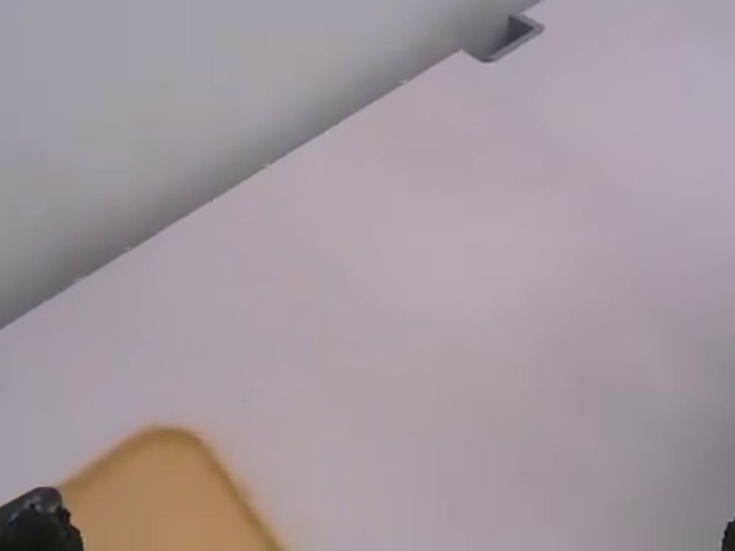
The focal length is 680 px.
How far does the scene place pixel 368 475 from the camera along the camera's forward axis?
336 mm

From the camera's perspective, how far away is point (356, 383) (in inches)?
14.49

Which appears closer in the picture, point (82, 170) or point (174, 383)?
point (174, 383)

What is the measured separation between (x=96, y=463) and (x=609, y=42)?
46.3cm

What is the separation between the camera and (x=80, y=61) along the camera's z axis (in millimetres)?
388

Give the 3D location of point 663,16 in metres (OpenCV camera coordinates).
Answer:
(0.237, -0.208, 0.533)

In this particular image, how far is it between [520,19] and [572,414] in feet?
1.157

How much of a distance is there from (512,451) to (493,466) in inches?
0.50

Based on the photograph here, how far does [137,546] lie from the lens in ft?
1.075

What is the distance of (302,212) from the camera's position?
0.451 m

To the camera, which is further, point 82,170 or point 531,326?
point 82,170

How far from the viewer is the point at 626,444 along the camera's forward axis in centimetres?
32.7

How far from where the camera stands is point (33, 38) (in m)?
0.367

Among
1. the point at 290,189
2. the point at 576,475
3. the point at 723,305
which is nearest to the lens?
the point at 576,475

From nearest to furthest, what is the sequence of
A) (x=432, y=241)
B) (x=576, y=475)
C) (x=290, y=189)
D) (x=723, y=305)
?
(x=576, y=475), (x=723, y=305), (x=432, y=241), (x=290, y=189)

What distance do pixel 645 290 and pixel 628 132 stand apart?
0.135 metres

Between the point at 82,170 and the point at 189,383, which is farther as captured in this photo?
the point at 82,170

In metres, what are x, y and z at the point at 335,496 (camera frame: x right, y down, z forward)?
(-0.016, 0.109, 0.332)

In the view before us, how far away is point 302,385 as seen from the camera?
0.372 metres

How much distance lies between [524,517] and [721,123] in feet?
1.012

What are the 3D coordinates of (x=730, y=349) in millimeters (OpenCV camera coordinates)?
(194, 39, 351)

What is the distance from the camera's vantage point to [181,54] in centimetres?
42.3

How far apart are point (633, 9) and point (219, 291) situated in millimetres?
402
